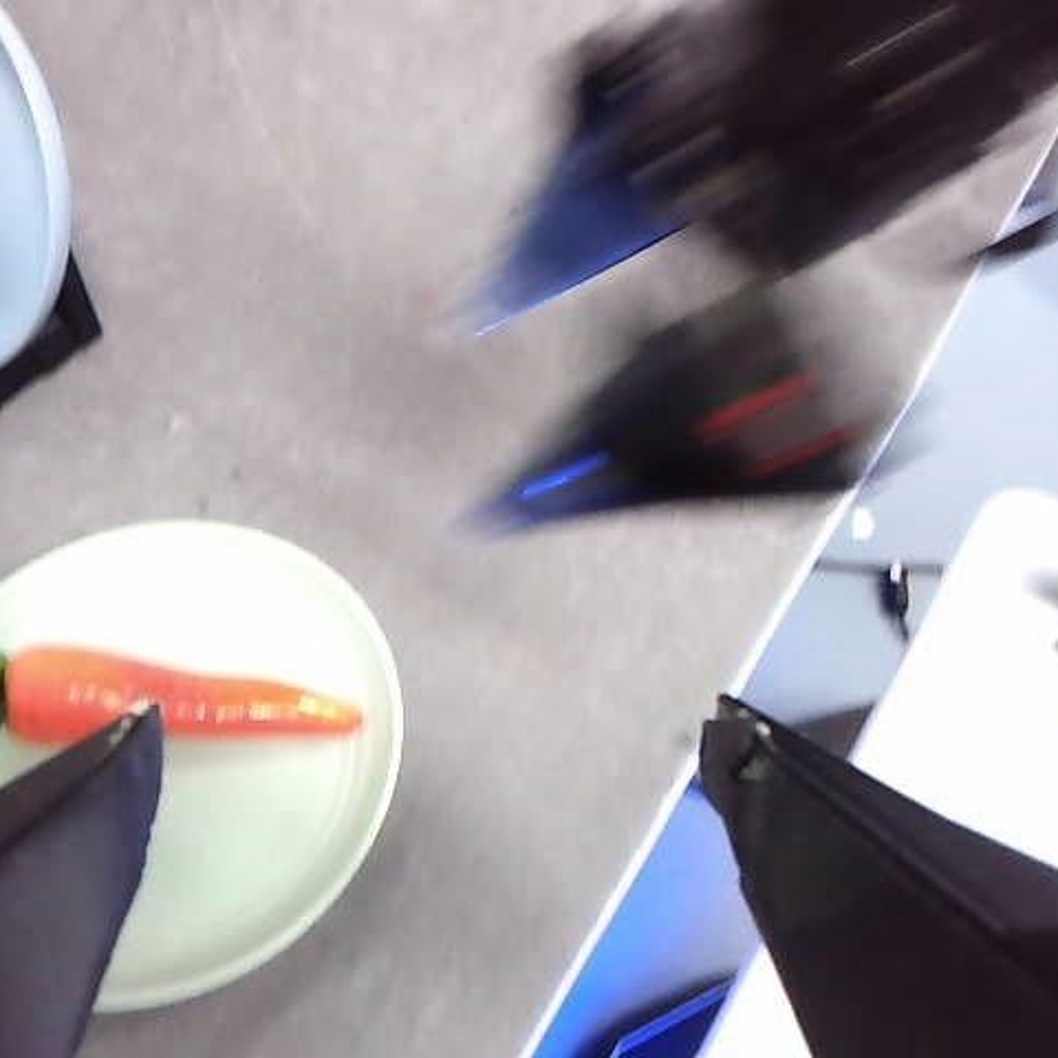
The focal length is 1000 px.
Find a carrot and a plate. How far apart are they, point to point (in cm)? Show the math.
Carrot: pixel (65, 693), depth ≈ 38.9 cm
Plate: pixel (267, 821), depth ≈ 39.6 cm
Gap across the image ≈ 9.3 cm
Depth gap = 39.6 - 38.9 = 0.7 cm
Distance = sqrt(gap across the image^2 + depth gap^2) = sqrt(9.3^2 + 0.7^2) = 9.3 cm
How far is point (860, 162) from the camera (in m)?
0.20
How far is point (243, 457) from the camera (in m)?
0.50
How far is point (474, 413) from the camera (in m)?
0.52
